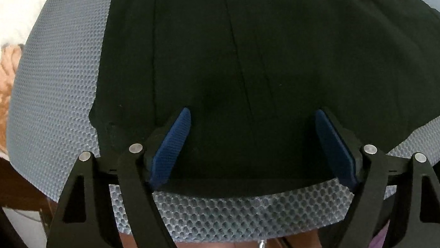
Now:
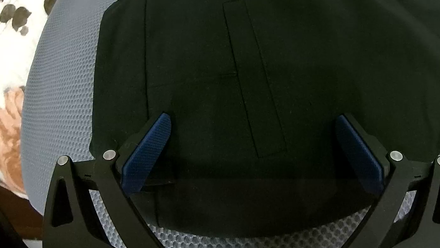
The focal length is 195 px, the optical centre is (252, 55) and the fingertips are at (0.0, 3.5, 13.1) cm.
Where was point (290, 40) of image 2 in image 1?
[282, 30]
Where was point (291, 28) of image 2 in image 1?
[283, 21]
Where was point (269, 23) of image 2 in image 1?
[265, 15]
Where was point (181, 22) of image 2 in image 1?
[188, 4]
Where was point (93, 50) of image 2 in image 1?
[101, 19]
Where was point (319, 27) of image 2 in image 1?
[308, 24]
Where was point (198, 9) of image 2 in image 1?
out of view
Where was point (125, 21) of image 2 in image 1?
[135, 1]
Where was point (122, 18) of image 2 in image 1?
out of view
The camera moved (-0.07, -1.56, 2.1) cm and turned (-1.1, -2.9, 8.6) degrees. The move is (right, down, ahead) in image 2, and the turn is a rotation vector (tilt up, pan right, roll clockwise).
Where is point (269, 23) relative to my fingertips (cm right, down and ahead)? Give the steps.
Same point in image 1: (265, 15)
Lens distortion: too large to triangulate
Depth ~ 14.8 cm
Right of the camera = (x - centre x) * depth / focal length = (269 - 252) * 14.8 / 195 = 1.3 cm
Down from the camera = (y - centre y) * depth / focal length = (23 - 55) * 14.8 / 195 = -2.4 cm
From the fingertips = (right, down, depth) - fingertips = (1.3, -2.4, 14.8) - (0.0, 3.5, 13.1) = (1.3, -5.9, 1.7) cm
Would closing now pinch that exact spot? no
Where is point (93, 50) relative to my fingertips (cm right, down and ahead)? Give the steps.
Same point in image 1: (101, 19)
Lens distortion: significant, but it mostly cancels in the depth
With the camera's turn undone = (101, 19) rotated by (1.1, 2.9, -8.6) degrees = (112, 38)
Parallax in x = 112 - 93 = 19 px
Pixels from centre = 112 - 252 = -140 px
Depth = (focal length * move right - pixels from centre * move ahead) / parallax = (195 * (-0.07) - (-140) * 2.1) / 19 = (-13.65 - (-294)) / 19 = 280.35 / 19 = 14.8 cm
Right of the camera ~ -15.9 cm
Down from the camera ~ -0.5 cm
From the fingertips = (right, down, depth) - fingertips = (-15.9, -0.5, 14.8) - (0.0, 3.5, 13.1) = (-15.9, -4.0, 1.7) cm
Would closing now pinch that exact spot? no
